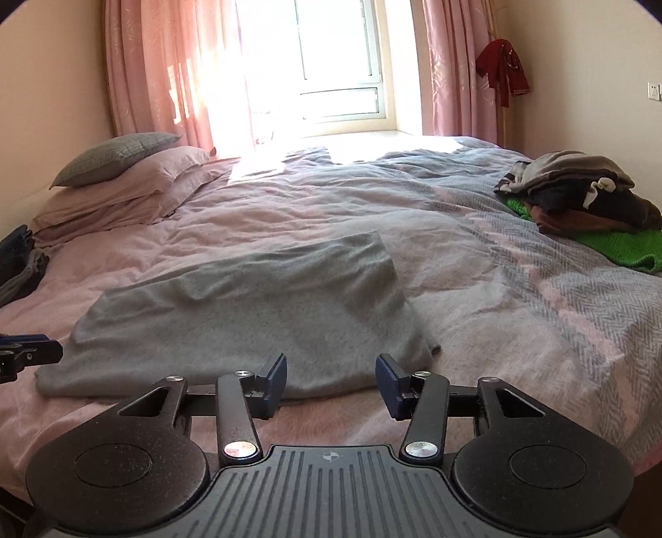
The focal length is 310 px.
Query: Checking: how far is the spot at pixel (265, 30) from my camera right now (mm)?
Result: The depth is 1902 mm.
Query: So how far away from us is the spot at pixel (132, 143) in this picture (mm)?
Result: Its depth is about 823 mm.
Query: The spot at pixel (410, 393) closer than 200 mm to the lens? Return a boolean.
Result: True
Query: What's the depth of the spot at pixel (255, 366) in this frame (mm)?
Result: The camera is 260 mm from the spot at pixel (255, 366).
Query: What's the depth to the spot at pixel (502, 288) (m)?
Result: Roughly 0.326 m.
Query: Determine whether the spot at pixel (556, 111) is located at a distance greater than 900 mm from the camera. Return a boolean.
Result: True
